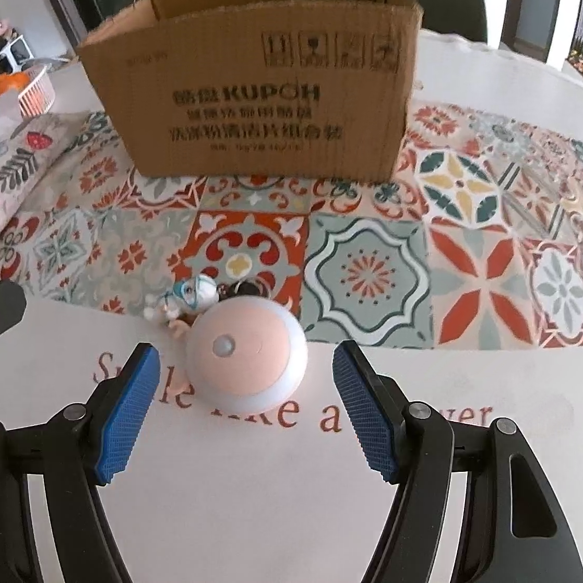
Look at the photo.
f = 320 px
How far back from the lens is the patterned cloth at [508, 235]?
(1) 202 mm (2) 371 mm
(1) 202 mm
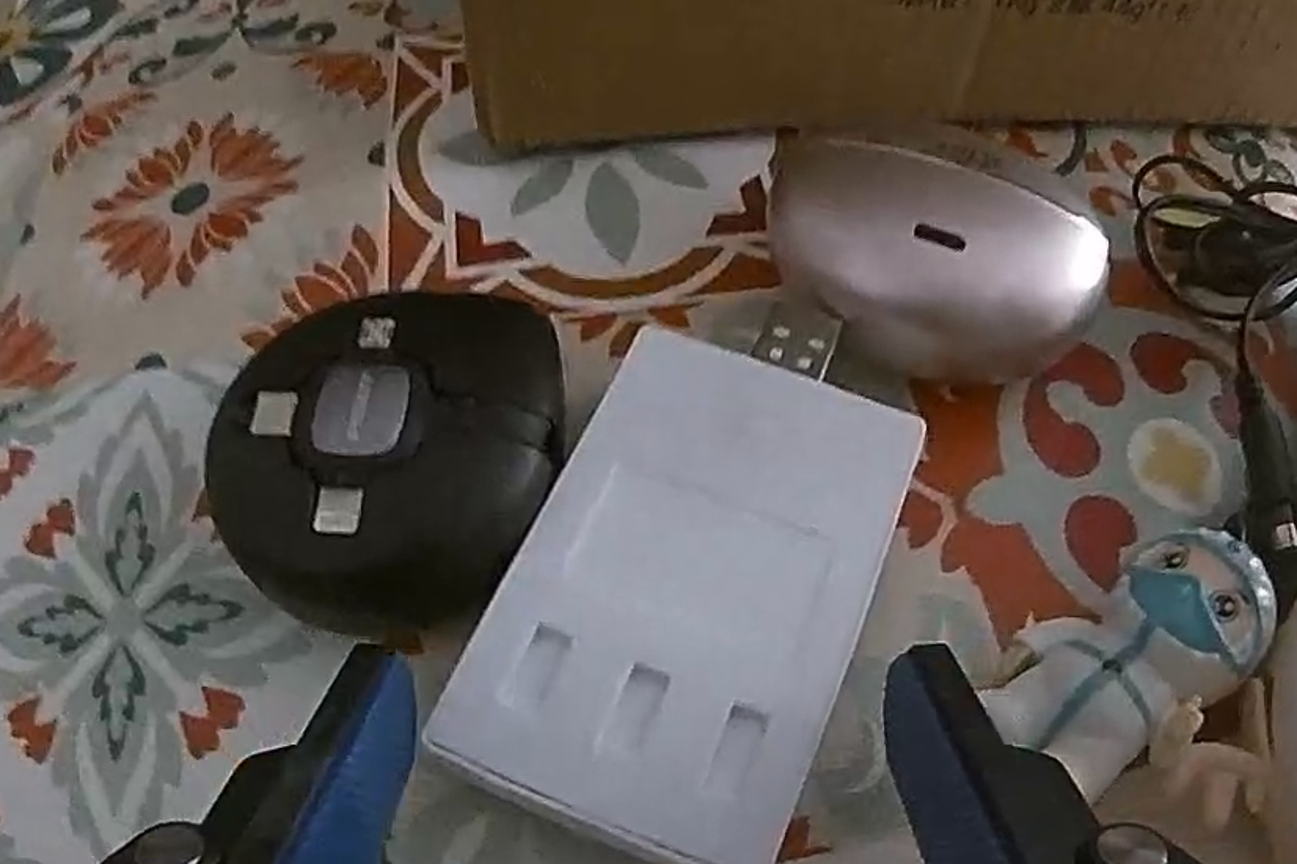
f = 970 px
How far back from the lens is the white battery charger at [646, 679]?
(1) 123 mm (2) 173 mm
(1) 123 mm
